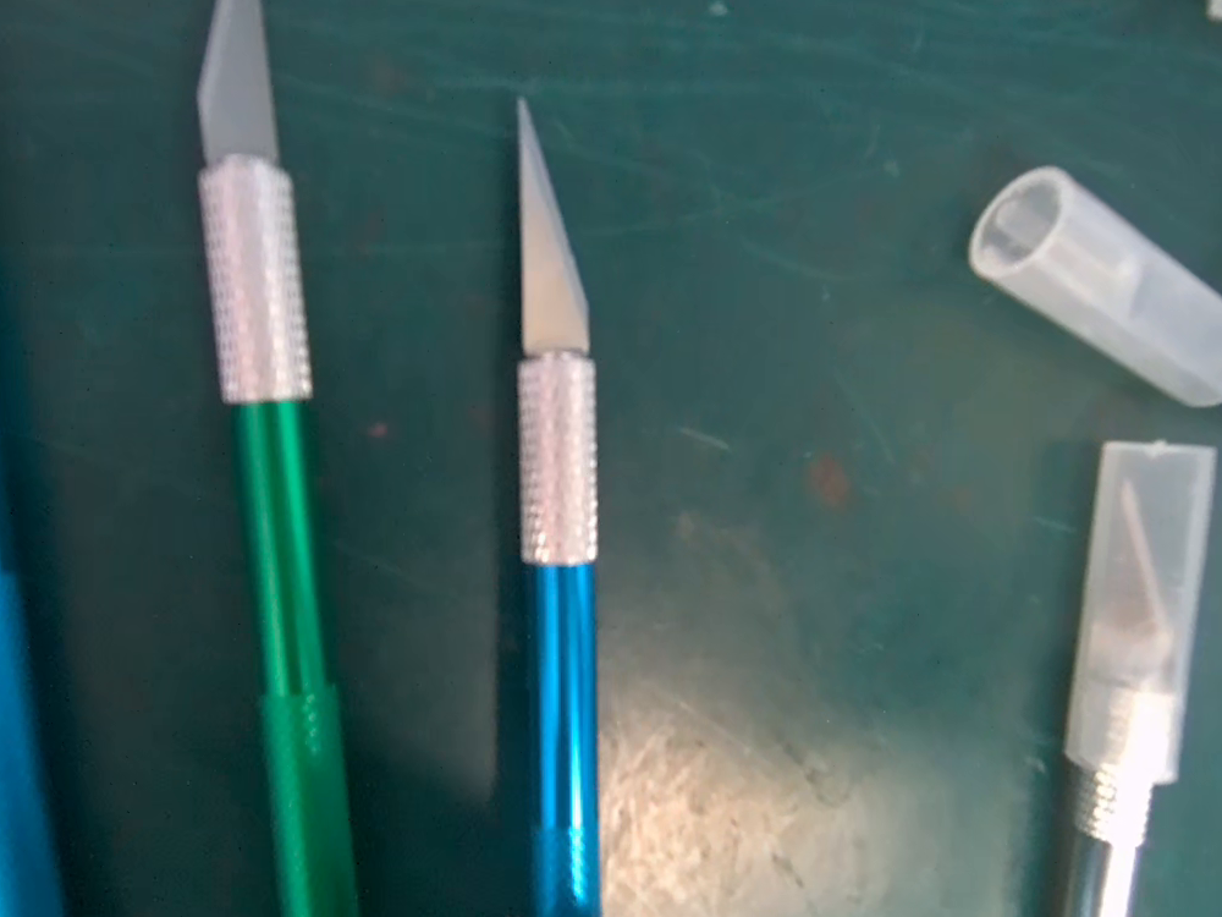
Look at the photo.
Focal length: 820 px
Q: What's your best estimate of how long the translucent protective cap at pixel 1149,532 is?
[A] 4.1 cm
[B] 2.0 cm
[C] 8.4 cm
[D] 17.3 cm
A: A
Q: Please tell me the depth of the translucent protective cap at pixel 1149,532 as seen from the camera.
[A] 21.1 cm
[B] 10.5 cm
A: B
